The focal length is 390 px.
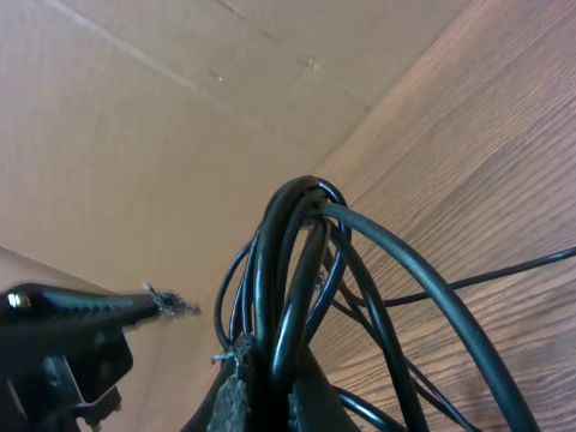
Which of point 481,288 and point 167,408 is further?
point 167,408

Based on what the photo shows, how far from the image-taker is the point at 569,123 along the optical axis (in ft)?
0.994

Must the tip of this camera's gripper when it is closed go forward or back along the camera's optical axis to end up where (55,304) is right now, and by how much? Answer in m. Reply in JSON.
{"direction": "forward", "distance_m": 0.065}

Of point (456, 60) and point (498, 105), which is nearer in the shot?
point (498, 105)

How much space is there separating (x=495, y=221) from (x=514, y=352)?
107 millimetres

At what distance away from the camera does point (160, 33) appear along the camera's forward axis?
0.554m

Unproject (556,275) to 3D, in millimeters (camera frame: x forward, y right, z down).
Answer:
(264, 181, 40)

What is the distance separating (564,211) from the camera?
27.7cm

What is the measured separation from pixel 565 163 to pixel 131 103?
0.597m

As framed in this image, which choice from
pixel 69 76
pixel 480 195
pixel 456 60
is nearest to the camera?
pixel 480 195

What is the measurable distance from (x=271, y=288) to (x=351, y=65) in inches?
21.39

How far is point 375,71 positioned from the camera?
1.874 feet

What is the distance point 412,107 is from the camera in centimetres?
50.9

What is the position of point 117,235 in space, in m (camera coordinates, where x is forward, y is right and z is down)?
(0.870, -0.385, 0.045)

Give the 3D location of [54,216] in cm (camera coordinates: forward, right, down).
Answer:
(84.3, -51.2, 0.1)

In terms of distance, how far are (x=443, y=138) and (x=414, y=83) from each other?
141 millimetres

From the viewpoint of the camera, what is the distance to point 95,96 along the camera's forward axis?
62.9 centimetres

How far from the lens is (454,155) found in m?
0.402

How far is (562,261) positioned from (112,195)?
754 mm

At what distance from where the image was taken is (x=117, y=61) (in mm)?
587

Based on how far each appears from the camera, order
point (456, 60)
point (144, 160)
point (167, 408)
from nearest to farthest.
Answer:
1. point (456, 60)
2. point (144, 160)
3. point (167, 408)

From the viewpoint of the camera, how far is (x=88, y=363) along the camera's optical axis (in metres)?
0.215

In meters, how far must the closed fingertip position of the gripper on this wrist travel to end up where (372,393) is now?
0.302

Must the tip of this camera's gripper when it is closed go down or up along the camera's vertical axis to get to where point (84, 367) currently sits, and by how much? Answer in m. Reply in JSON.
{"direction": "down", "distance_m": 0.049}

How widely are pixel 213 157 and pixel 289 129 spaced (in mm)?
152

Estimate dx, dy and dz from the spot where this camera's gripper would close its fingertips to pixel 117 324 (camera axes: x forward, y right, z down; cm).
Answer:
(4.6, -6.1, 0.5)
